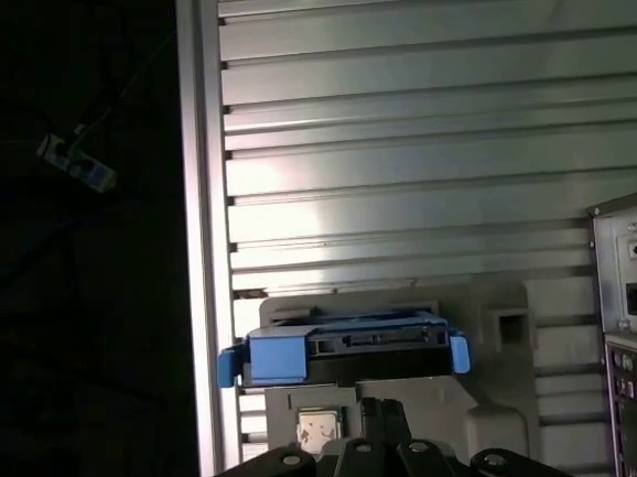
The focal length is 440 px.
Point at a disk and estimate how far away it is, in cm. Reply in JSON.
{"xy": [347, 350], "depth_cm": 20.6}
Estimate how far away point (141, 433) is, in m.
1.191
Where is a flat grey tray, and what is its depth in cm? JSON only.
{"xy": [501, 367], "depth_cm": 35.0}
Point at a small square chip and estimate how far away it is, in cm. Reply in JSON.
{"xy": [317, 429], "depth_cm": 33.7}
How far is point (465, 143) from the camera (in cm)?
36.4
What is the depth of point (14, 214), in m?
1.208
